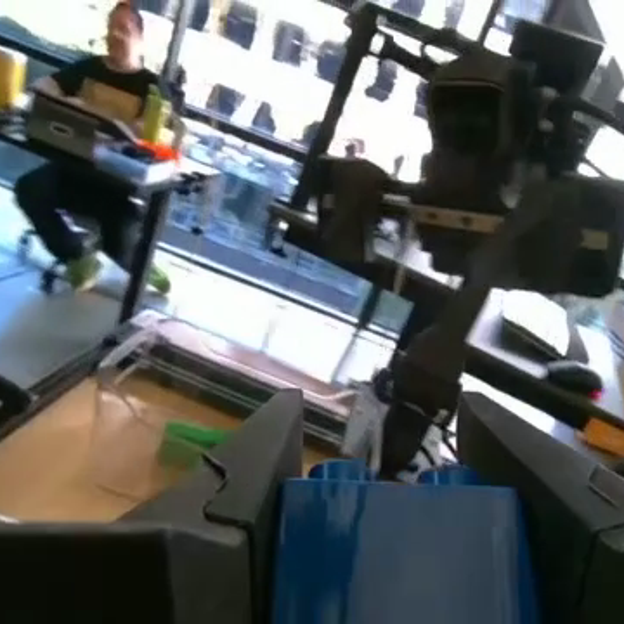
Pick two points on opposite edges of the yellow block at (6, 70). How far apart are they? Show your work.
True size ~ 20.6 cm
Endpoints: (3, 108), (8, 50)
Size in pixels = sqrt((8 - 3)**2 + (108 - 50)**2) = 58 px
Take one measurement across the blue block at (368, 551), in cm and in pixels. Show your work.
True size ~ 3.1 cm
Endpoints: (278, 551), (526, 551)
Size in pixels = 526 - 278 = 248 px
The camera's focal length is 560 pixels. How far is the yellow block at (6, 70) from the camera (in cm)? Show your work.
Distance = focal length * true size / size in pixels = 560 * 20.6 / 58 = 198.9 cm
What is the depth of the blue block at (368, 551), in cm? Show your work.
Distance = focal length * true size / size in pixels = 560 * 3.1 / 248 = 7.0 cm
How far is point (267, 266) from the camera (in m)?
3.30
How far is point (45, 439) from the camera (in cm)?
52.3
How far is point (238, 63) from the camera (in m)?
3.16
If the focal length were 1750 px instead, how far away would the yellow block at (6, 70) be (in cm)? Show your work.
Distance = focal length * true size / size in pixels = 1750 * 20.6 / 58 = 621.6 cm
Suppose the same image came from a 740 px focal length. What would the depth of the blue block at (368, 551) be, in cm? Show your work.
Distance = focal length * true size / size in pixels = 740 * 3.1 / 248 = 9.2 cm
